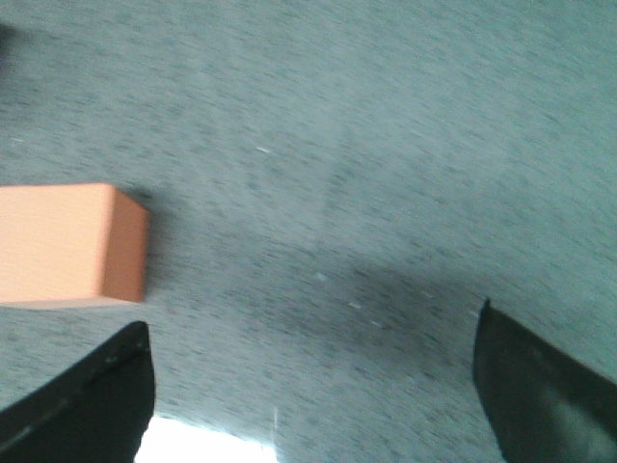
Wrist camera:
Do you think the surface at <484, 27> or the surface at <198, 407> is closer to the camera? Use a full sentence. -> Out of the surface at <484, 27> and the surface at <198, 407>, closest to the camera is the surface at <198, 407>.
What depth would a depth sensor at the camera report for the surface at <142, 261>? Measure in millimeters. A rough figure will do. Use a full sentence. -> Along the camera's viewing axis, the surface at <142, 261> is 294 millimetres out.
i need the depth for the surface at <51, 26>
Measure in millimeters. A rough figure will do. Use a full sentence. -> Measured from the camera, the surface at <51, 26> is 336 millimetres away.
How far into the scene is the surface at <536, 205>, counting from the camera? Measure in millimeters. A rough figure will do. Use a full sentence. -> The depth of the surface at <536, 205> is 312 millimetres.
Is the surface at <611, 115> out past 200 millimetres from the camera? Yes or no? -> Yes.
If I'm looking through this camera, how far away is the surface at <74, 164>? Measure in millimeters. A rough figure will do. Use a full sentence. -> The surface at <74, 164> appears at a camera distance of 312 millimetres.
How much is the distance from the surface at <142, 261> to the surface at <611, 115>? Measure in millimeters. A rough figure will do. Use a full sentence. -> The distance separating the surface at <142, 261> and the surface at <611, 115> is roughly 328 millimetres.
